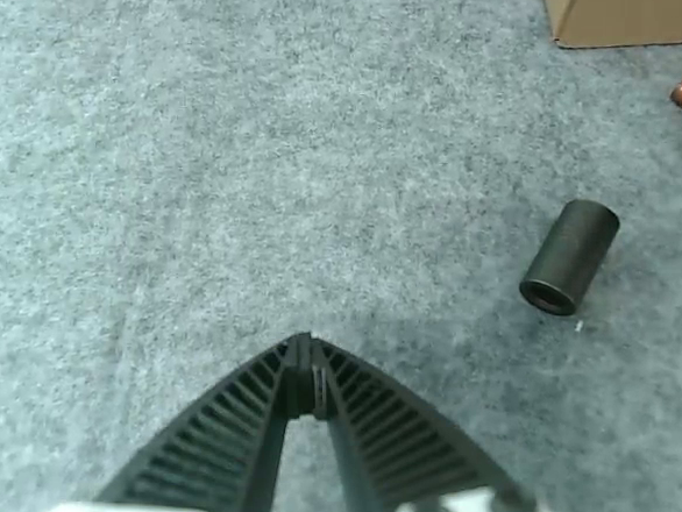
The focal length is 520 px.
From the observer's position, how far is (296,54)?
216mm

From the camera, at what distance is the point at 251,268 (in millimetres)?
179

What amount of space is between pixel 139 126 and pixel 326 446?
5.47 inches

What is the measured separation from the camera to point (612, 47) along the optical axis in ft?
0.689

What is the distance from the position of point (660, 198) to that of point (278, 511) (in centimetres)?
16.1

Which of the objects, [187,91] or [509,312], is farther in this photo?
[187,91]

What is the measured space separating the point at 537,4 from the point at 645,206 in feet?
0.327

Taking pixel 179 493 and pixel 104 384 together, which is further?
pixel 104 384

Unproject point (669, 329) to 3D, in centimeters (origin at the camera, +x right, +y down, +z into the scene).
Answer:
(10.2, 2.3, 16.3)

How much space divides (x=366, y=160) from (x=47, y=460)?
14.1 centimetres

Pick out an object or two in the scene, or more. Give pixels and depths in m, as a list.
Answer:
- loose sleeve (570, 257): 0.157 m

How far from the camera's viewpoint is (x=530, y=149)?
0.192 meters

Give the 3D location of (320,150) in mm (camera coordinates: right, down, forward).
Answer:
(-8, -39, 196)

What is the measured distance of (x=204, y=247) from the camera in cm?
18.3

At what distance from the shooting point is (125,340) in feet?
0.561

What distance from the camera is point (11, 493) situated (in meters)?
0.153

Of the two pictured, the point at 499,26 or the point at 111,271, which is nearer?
the point at 111,271

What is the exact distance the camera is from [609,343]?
6.39 inches
